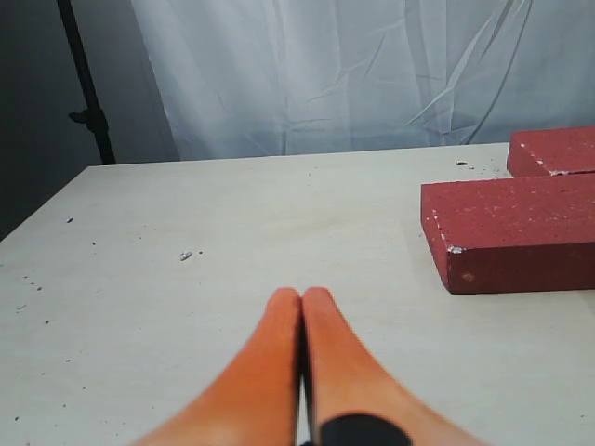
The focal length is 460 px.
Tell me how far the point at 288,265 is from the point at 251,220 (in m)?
0.104

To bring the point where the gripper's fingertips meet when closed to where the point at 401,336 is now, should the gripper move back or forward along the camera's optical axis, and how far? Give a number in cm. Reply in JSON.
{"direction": "forward", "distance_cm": 24.7}

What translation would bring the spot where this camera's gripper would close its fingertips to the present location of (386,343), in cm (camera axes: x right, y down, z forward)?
(6.9, 7.9, 24.2)

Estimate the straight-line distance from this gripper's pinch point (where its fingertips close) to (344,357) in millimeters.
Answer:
38

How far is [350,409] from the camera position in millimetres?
66

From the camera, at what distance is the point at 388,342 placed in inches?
14.28

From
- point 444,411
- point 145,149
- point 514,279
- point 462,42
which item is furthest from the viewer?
point 145,149

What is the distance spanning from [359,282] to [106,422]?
9.18 inches

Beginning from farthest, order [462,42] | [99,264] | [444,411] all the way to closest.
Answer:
[462,42]
[99,264]
[444,411]

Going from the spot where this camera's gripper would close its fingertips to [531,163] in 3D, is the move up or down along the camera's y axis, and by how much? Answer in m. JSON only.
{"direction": "up", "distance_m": 0.076}

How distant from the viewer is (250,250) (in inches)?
19.41

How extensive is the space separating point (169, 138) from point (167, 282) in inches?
15.32

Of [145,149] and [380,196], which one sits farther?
[145,149]

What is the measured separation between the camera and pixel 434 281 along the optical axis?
1.381 feet

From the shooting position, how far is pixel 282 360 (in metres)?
0.082

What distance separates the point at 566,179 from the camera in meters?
0.455

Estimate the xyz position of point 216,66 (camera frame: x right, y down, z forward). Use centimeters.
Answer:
(-12.2, -20.8, 70.3)

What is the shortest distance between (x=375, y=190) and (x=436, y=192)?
13.2cm

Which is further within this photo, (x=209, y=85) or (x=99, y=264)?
(x=209, y=85)

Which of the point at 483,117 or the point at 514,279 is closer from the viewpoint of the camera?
the point at 514,279

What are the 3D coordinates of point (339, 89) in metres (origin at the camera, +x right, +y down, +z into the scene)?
(0.067, -0.171, 0.698)

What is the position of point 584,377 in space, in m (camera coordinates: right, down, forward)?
(0.199, 0.121, 0.319)

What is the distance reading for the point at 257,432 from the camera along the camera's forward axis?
0.060m

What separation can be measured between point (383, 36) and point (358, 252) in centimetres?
34.8

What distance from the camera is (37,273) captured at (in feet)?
1.617

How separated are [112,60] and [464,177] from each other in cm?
56.2

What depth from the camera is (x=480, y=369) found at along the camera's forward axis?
1.094 feet
